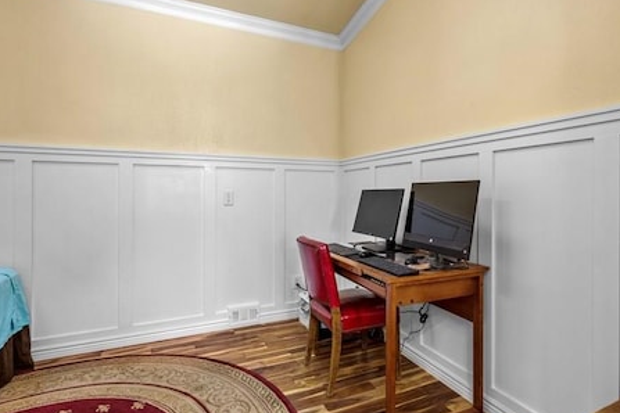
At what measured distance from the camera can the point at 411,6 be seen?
2390mm

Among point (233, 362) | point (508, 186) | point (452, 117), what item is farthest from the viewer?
point (233, 362)

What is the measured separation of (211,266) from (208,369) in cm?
94

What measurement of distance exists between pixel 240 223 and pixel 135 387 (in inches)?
56.4

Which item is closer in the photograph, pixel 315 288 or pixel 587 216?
pixel 587 216

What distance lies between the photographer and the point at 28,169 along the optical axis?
9.07ft

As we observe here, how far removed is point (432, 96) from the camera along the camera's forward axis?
2.20 metres

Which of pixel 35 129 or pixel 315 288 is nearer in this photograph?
pixel 315 288

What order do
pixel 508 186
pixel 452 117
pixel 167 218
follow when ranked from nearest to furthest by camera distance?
pixel 508 186 < pixel 452 117 < pixel 167 218

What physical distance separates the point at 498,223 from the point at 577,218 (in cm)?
42

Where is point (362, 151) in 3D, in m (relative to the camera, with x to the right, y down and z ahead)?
(0.52, -0.51, 3.15)

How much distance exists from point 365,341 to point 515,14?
2.45 meters

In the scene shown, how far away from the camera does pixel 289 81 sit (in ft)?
11.1

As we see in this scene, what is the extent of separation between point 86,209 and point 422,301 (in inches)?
103

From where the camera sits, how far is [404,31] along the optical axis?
8.14 ft

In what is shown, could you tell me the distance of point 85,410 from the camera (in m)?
2.08

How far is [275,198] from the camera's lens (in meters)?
3.37

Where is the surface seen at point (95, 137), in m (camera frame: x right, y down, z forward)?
(-1.65, -0.55, 2.91)

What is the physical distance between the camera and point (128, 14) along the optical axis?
2.95m

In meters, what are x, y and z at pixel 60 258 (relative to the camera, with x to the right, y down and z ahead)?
(-1.84, 0.38, 2.86)

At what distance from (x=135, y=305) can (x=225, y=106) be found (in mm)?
1845

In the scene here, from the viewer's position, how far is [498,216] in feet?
5.74

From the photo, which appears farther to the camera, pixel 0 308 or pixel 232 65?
pixel 232 65
